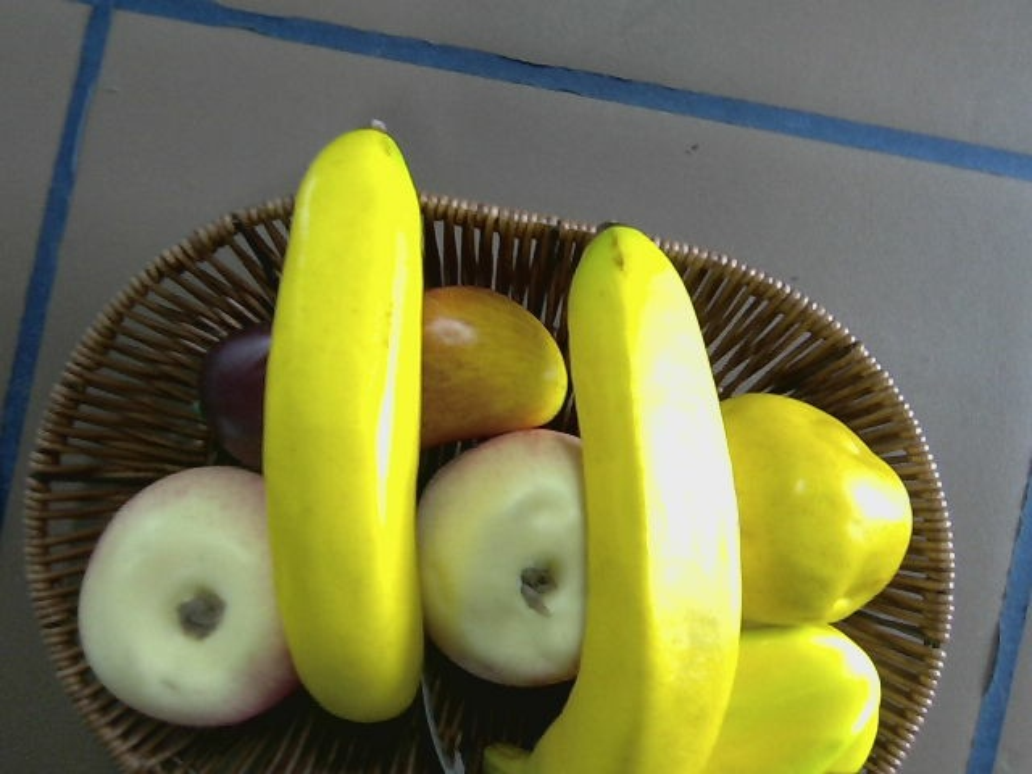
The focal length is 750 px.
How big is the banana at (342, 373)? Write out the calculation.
Physical size ~ 17.0 cm
Endpoints: (342, 136), (342, 716)
Apparent size = 716 - 136 = 580 px
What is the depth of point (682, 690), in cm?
18.5
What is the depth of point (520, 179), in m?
0.294
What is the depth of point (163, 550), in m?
0.218
